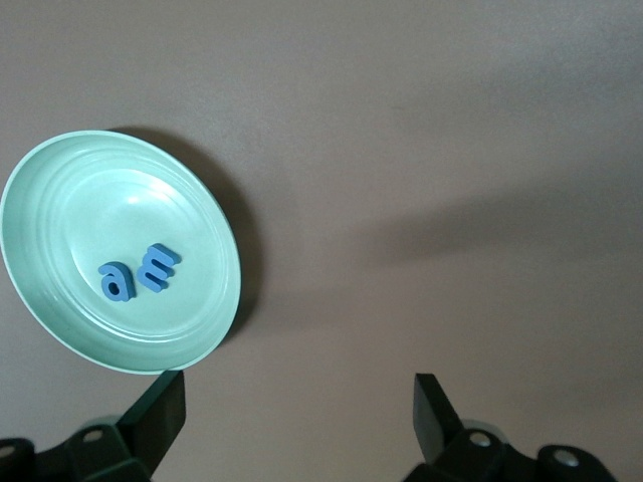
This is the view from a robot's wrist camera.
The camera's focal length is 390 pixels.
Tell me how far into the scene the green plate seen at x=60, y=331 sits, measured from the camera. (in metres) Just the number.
0.331

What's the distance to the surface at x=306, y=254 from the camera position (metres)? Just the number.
0.301

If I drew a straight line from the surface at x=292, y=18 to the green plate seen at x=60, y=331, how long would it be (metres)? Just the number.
0.313

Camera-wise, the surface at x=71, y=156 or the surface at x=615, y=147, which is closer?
surface at x=615, y=147

